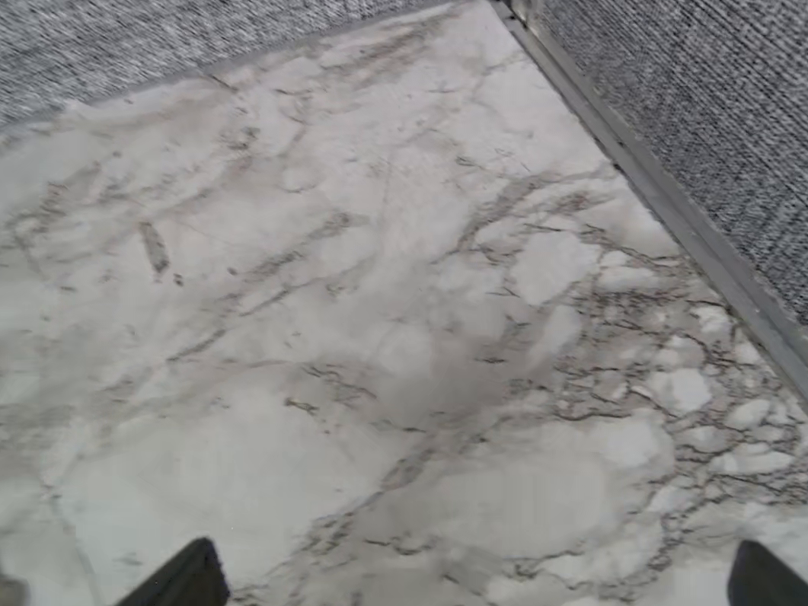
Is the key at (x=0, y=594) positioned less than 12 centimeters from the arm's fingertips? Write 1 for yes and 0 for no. 0
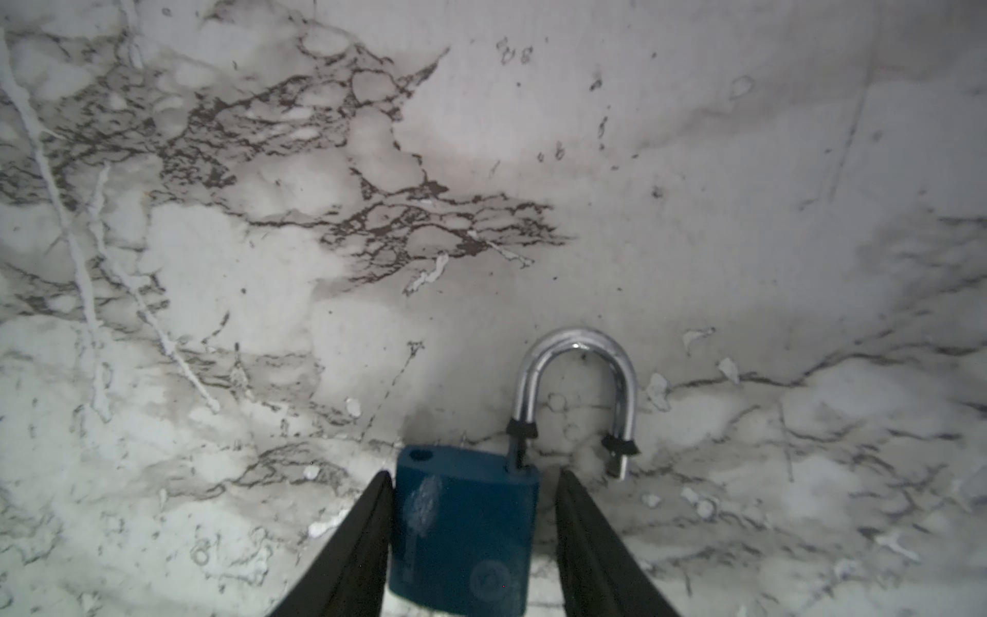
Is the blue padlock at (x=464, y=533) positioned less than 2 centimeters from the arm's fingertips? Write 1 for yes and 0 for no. 1
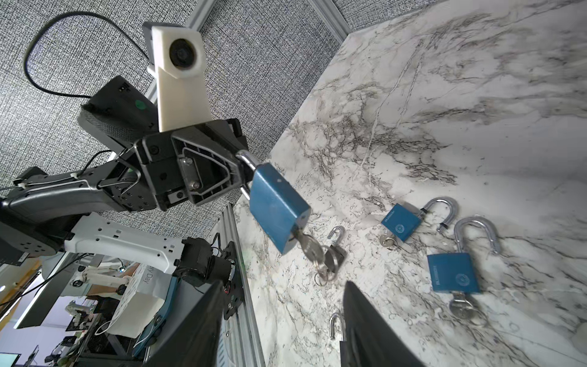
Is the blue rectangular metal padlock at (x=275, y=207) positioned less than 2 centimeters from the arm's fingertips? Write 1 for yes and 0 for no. 0
